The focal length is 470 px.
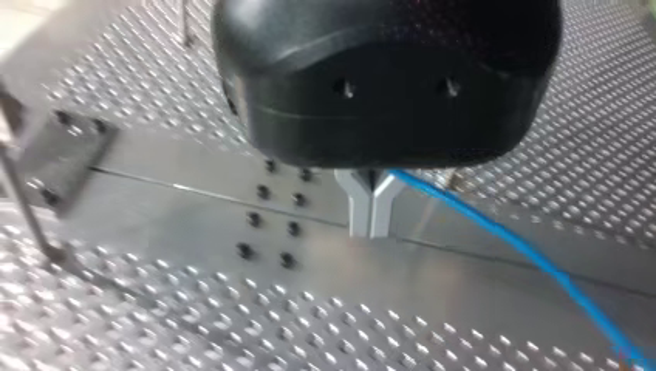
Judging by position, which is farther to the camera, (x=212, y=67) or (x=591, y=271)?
(x=212, y=67)

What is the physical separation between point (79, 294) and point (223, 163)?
0.147 metres

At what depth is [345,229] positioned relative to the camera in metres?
0.370

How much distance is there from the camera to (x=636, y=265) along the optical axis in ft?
1.330

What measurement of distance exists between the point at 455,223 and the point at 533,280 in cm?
7.4

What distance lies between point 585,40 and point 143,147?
636 millimetres

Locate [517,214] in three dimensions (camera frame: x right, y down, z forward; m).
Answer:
(0.165, 0.016, 0.419)

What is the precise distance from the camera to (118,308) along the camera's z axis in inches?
11.53

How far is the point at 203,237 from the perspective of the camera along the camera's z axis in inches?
13.36

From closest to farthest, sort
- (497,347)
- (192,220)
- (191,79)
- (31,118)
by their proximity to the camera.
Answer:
(497,347) → (192,220) → (31,118) → (191,79)

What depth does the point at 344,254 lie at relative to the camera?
0.353m

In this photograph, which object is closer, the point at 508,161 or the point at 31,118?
the point at 31,118

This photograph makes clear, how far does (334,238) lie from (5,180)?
21.2 cm

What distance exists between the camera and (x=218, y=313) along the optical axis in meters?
0.303

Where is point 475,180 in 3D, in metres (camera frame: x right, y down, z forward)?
(0.134, -0.015, 0.439)

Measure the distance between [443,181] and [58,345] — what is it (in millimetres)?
317

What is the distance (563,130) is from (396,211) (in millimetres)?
252

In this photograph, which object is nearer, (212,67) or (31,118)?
(31,118)

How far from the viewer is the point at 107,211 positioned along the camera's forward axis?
1.112ft

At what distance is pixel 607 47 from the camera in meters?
0.692

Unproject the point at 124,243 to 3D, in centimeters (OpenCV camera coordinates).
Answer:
(-14.2, 3.3, 32.4)

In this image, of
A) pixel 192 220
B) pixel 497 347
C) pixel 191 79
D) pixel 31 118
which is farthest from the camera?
pixel 191 79

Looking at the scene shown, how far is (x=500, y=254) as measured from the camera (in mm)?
384
